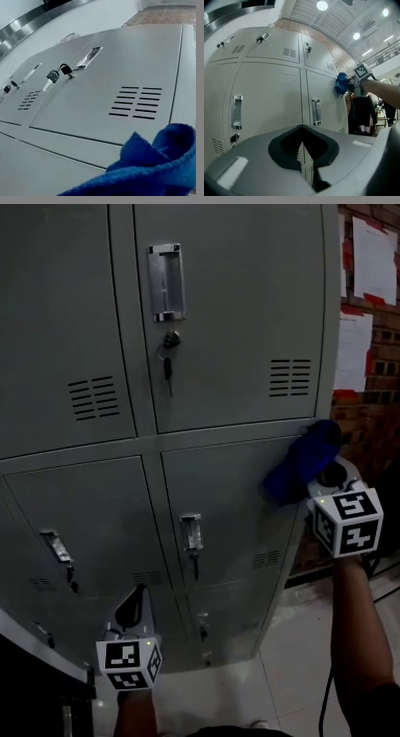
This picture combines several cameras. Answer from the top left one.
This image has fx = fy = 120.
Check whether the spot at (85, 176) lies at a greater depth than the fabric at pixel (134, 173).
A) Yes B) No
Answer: A
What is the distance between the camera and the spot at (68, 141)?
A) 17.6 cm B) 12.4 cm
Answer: A
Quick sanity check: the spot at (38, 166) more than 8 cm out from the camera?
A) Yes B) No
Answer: A
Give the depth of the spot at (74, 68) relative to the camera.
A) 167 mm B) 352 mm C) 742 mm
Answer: B
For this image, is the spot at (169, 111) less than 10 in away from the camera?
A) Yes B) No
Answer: A
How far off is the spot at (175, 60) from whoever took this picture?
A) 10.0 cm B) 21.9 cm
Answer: B
